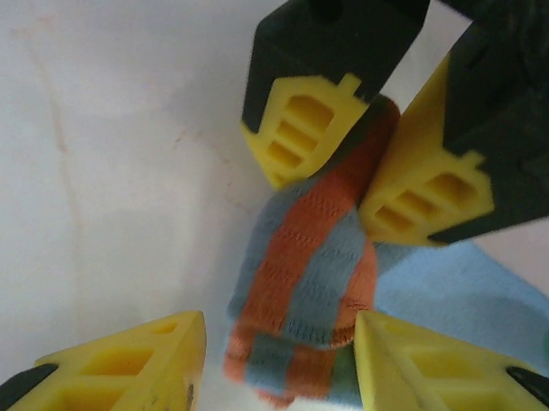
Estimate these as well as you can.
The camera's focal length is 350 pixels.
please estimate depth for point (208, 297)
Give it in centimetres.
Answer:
about 11.8 centimetres
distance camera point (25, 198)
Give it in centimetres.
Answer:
about 10.0 centimetres
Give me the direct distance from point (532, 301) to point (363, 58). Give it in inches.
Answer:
about 6.6 inches
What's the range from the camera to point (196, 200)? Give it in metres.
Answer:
about 0.120 metres
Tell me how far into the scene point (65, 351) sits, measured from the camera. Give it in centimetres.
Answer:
about 6.9 centimetres
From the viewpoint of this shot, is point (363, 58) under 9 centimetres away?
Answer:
yes
